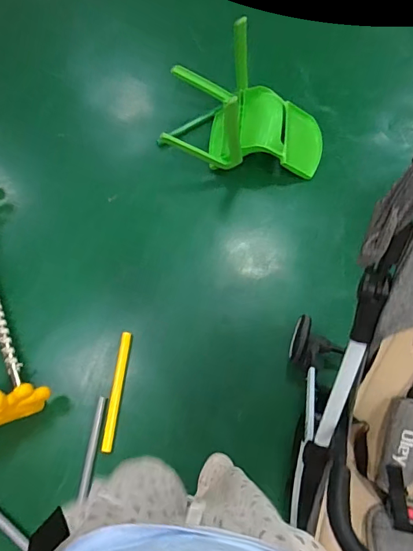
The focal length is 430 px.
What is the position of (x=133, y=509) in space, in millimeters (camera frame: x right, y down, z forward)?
(-99, 315, 579)

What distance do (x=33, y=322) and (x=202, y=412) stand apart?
25.30 inches

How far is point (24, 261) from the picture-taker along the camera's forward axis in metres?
1.608

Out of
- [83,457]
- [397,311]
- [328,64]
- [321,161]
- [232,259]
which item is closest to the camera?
[397,311]

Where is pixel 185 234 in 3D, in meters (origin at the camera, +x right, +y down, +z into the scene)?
(-0.075, -0.149, 1.562)

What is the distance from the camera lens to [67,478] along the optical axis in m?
1.284

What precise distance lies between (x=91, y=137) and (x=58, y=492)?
1608 mm

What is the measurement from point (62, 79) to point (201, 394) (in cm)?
171.9

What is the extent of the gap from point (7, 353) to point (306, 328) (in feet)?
3.053

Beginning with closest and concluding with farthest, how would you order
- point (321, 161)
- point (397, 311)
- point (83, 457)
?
point (397, 311)
point (83, 457)
point (321, 161)

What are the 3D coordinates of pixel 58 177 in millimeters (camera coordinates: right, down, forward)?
(-701, -462, 2035)

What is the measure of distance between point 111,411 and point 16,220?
0.879 metres

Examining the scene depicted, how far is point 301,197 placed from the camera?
1.608 m

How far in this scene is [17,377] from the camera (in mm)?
1332

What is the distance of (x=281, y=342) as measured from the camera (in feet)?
4.495

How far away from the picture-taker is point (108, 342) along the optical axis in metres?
1.404

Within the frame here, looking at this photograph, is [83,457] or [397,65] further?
[397,65]

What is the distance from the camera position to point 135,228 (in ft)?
5.293

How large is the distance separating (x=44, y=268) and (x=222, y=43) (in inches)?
68.73

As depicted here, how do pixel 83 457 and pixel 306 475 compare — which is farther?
pixel 83 457

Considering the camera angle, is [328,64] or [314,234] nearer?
[314,234]

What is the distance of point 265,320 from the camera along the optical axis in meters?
1.398

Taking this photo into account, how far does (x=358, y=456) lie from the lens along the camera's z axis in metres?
0.870
